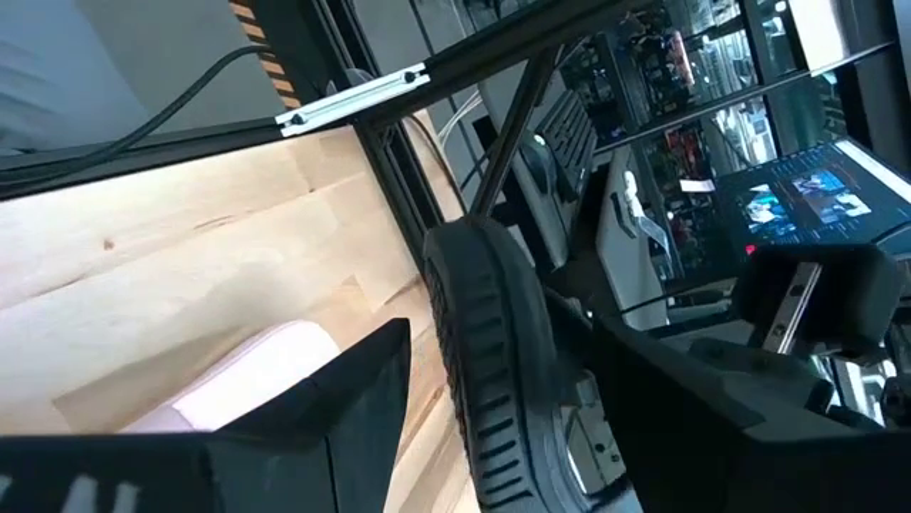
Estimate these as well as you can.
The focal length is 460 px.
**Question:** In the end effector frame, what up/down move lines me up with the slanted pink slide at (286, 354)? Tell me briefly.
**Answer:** Should be 12.2 cm down.

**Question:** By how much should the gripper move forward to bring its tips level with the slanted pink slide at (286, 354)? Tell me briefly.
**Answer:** 18.4 cm forward.

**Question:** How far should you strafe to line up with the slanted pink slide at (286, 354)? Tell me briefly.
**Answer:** 13.7 cm left, more or less.

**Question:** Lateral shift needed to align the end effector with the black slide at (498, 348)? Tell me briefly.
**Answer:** Probably 0.3 cm left.

